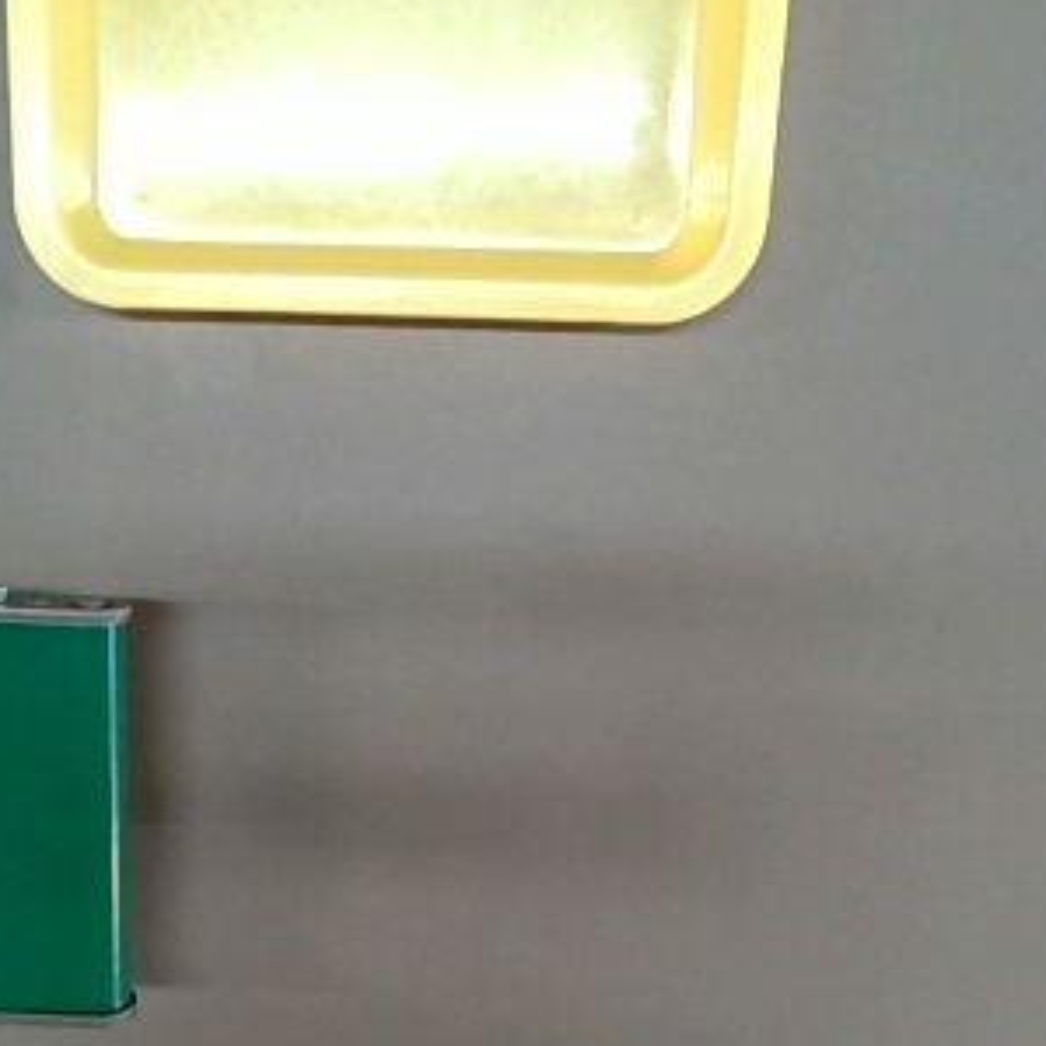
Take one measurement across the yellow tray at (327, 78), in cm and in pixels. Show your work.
Physical size ≈ 26.6 cm
Edge pixels: (12, 87), (778, 87)
Size in the image = 778 - 12 = 766 px
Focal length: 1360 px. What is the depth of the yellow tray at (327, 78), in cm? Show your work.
Depth = focal length * physical size / size in the image = 1360 * 26.6 / 766 = 47.2 cm
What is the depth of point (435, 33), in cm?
48.2
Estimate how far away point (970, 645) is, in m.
0.534
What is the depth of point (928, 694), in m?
0.540
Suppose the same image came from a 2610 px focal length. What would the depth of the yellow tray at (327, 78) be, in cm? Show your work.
Depth = focal length * physical size / size in the image = 2610 * 26.6 / 766 = 90.6 cm
